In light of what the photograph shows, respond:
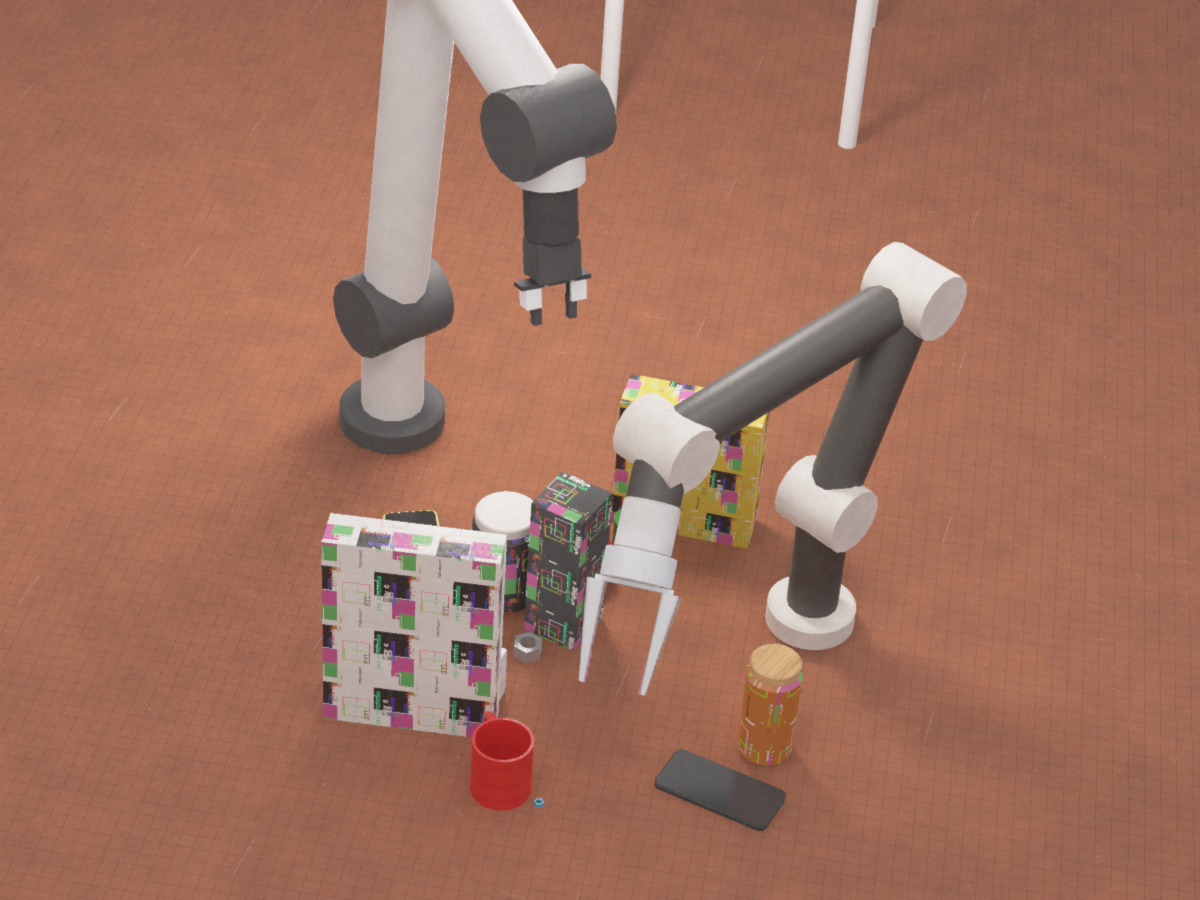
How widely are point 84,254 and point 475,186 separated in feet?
1.96

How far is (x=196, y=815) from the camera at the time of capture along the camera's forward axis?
3029mm

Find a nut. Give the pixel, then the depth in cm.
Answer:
(527,642), 327.1 cm

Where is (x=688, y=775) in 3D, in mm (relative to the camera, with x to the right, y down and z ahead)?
(102, 376, 3110)

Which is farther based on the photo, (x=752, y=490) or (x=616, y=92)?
(x=616, y=92)

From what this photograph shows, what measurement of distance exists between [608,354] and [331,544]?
0.85 meters

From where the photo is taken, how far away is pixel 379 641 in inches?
120.91

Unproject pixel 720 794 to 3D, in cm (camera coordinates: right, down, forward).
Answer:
(13.8, 39.5, 309.0)

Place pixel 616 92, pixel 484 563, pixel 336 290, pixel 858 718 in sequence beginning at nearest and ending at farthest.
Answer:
pixel 484 563 → pixel 858 718 → pixel 336 290 → pixel 616 92

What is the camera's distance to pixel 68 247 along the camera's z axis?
152.44 inches

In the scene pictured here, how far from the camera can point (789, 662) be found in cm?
307.1

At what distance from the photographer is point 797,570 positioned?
3.26 m

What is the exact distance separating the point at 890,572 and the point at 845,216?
808mm

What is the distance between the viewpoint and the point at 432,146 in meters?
3.27

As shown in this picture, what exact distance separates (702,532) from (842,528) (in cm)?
30.3

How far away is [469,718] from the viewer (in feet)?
10.27

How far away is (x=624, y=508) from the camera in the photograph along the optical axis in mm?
3070

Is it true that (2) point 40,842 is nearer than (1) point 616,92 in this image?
Yes
